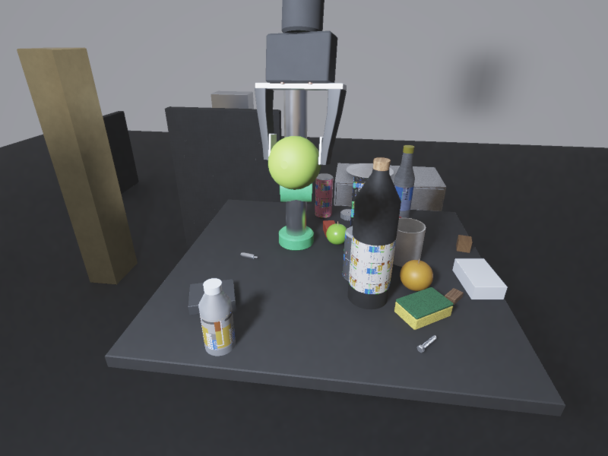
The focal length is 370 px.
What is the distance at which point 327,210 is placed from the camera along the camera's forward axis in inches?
45.38

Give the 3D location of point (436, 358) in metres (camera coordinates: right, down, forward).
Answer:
(0.238, 0.234, 0.661)

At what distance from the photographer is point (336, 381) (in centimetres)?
61.8

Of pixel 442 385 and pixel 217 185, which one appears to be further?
pixel 217 185

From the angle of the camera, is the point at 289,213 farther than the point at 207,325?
Yes

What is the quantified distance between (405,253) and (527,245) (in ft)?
6.653

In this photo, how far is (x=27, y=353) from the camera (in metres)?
1.616

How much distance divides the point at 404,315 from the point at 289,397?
34.52 inches

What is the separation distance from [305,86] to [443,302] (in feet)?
1.762

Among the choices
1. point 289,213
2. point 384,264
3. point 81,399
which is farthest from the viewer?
point 81,399

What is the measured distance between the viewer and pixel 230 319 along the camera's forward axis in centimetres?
64.8

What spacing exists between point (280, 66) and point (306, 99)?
17.83 inches

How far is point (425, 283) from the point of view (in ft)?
2.629

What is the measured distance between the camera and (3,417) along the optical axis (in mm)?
1346

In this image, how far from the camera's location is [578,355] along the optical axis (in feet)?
5.341

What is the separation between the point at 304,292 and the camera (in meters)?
0.828

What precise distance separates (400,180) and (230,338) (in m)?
0.686

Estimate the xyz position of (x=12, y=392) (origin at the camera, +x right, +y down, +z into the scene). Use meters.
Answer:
(-1.138, 0.642, 1.440)

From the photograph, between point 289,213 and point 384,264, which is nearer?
point 384,264

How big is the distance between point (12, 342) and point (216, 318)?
63.77 inches

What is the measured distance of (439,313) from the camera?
73.8 cm

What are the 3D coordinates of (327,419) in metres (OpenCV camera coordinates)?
(0.087, 0.698, 1.348)

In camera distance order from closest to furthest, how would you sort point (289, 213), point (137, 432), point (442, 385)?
point (442, 385) → point (289, 213) → point (137, 432)
